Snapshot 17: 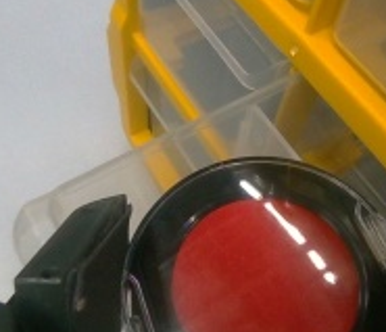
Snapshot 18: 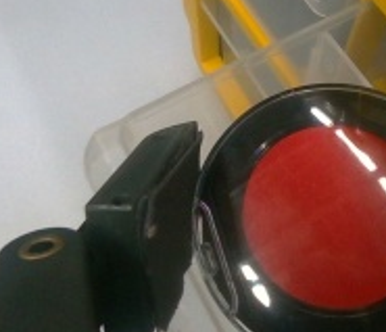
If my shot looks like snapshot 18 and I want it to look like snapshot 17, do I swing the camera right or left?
right

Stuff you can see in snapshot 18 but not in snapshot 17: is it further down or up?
down

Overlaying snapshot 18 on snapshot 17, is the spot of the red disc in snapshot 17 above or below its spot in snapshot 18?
below

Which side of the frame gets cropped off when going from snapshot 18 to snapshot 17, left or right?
left

